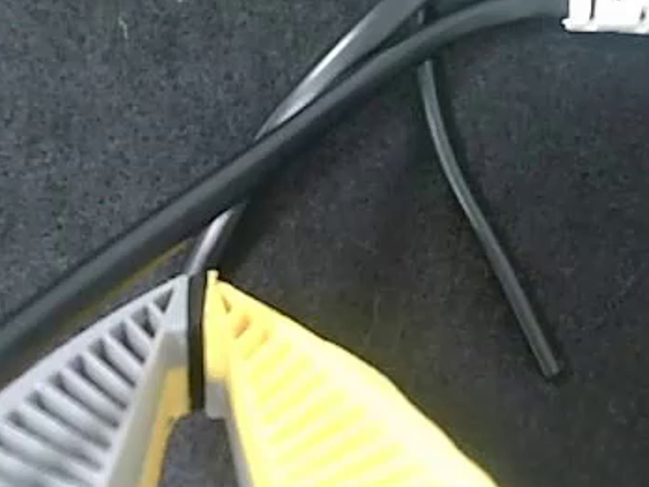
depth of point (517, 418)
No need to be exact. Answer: 13 centimeters.
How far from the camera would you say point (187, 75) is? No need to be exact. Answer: 13 centimeters.
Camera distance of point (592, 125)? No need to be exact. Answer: 13 centimeters.
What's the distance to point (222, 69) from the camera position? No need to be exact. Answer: 13 centimeters.
